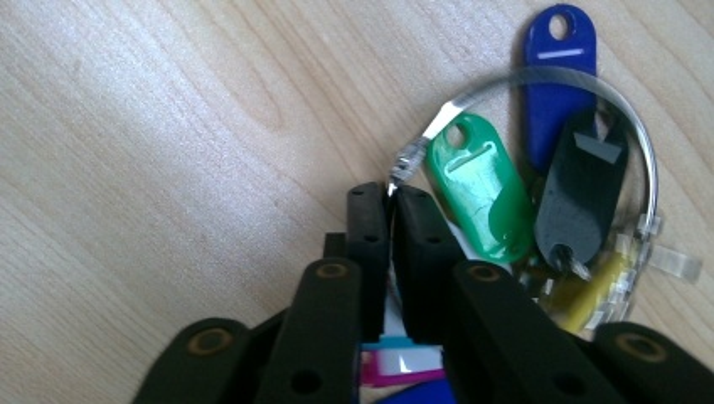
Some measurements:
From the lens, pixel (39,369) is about 0.12 metres away.
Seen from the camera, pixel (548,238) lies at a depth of 0.10 metres.
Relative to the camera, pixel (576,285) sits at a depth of 0.10 metres.
